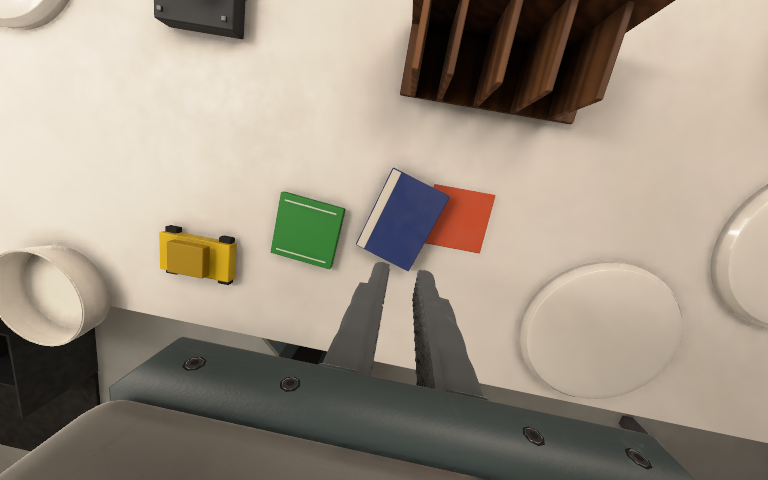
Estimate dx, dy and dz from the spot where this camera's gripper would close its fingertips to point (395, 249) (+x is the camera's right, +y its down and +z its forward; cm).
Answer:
(0.6, -1.5, 24.3)

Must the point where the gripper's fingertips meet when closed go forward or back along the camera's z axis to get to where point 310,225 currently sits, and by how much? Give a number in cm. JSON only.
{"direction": "forward", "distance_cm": 25.5}

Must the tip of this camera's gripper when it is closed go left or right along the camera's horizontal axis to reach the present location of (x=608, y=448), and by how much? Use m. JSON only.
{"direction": "right", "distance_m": 0.040}

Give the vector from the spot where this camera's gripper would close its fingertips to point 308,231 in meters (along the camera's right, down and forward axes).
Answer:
(-0.141, -0.046, 0.258)

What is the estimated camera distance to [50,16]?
1.403 ft

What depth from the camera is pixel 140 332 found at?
167.4 centimetres

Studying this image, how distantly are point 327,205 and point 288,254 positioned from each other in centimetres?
11.3

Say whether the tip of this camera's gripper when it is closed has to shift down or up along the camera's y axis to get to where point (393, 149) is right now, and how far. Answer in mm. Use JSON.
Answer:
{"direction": "up", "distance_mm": 176}

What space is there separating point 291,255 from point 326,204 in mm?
111

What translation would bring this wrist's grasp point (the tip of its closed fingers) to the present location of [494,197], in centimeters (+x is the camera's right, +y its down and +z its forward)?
(16.4, -9.9, 23.2)

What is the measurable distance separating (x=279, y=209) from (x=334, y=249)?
0.114 metres

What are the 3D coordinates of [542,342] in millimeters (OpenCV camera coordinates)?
(272, 176, 467)

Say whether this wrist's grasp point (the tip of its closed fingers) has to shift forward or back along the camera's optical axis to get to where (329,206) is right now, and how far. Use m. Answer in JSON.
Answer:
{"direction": "forward", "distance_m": 0.245}

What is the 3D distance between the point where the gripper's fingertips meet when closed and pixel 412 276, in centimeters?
28.1

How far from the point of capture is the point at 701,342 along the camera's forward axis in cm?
46.7

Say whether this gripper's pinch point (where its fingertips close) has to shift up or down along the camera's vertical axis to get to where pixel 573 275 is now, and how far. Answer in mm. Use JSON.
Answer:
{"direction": "down", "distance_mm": 27}

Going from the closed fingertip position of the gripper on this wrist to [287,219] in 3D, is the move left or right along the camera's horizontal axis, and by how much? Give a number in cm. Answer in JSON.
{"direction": "left", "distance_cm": 17.6}

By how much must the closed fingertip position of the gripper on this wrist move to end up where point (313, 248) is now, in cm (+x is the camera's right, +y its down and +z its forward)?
(-13.4, -1.6, 26.4)

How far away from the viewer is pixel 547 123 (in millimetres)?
410

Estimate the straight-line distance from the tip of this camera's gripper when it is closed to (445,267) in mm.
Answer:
284
